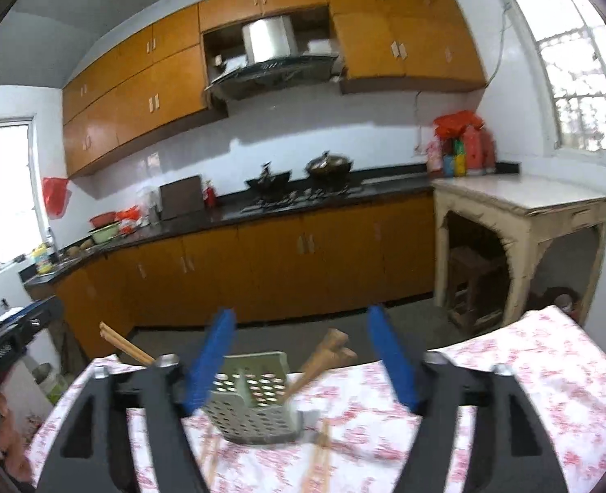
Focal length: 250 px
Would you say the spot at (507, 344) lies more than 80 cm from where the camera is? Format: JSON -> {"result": false}
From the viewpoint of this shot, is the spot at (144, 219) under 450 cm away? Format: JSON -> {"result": true}
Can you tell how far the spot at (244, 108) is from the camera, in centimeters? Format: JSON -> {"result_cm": 170.1}
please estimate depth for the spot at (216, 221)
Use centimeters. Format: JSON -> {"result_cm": 142.8}
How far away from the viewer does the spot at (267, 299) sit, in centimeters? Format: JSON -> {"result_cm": 156.0}
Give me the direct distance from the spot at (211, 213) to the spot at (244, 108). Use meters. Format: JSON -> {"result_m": 0.855}
